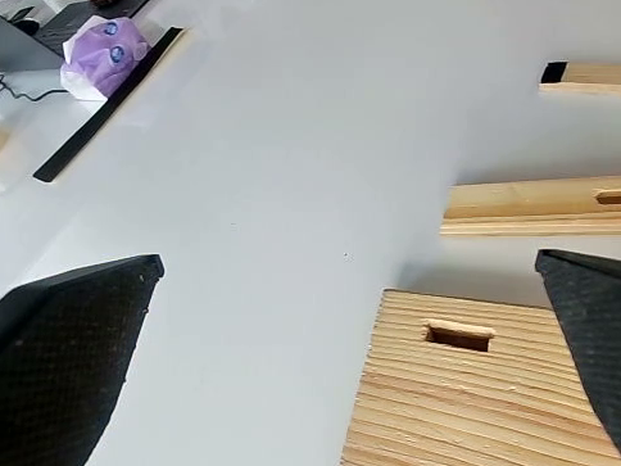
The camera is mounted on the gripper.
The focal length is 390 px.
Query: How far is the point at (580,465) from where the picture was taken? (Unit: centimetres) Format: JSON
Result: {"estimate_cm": 16.6}
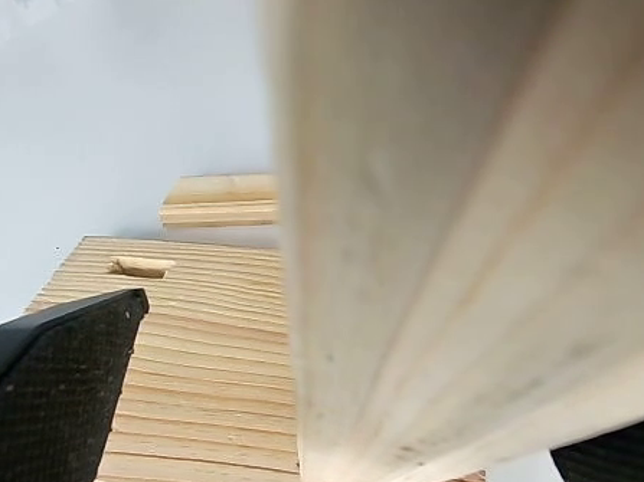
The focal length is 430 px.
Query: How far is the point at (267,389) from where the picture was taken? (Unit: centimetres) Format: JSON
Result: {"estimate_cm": 18.3}
